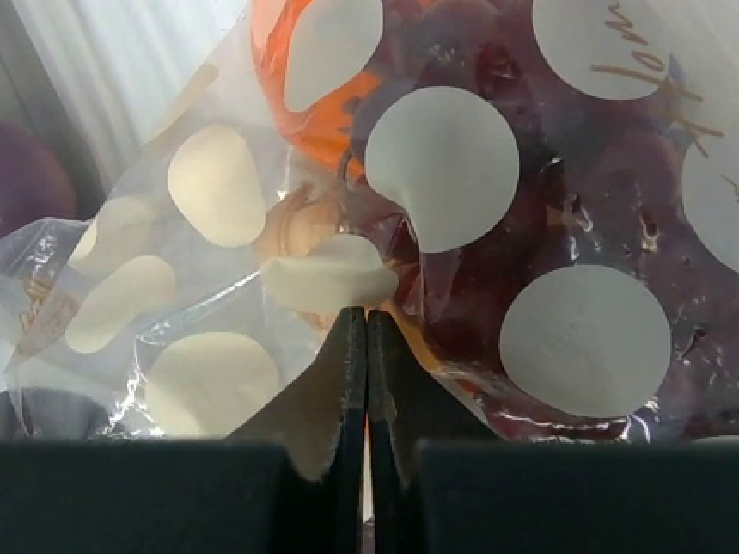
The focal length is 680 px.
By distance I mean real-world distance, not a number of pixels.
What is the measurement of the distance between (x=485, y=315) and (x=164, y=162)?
0.088 meters

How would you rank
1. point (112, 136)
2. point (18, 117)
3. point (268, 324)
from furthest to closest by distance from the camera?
point (18, 117) > point (112, 136) > point (268, 324)

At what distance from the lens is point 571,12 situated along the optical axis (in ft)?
0.386

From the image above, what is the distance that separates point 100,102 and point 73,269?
0.145 m

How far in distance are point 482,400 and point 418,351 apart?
1.5 cm

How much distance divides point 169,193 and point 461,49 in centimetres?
7.9

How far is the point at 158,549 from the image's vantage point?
0.032 metres

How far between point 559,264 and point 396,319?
0.033 m

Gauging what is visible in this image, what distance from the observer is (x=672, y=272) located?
120 mm

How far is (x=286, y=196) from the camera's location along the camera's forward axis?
142 mm

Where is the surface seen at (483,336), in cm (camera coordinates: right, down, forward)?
(2.1, 1.1, 12.6)

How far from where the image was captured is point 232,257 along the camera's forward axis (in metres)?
0.150

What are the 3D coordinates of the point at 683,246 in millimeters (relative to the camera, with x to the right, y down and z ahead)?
(56, -5, 119)

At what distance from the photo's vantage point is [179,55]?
27.2 centimetres

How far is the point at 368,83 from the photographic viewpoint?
126 mm

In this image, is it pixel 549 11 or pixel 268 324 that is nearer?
pixel 549 11

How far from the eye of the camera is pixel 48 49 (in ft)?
0.994

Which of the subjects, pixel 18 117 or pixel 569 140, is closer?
pixel 569 140

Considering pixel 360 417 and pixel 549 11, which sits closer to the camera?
pixel 360 417

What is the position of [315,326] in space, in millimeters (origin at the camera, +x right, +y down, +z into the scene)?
(-11, 10, 144)

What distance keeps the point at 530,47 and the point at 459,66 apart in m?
0.013

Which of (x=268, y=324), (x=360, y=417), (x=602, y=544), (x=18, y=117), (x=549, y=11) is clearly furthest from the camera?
(x=18, y=117)

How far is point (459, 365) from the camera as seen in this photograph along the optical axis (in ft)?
0.423
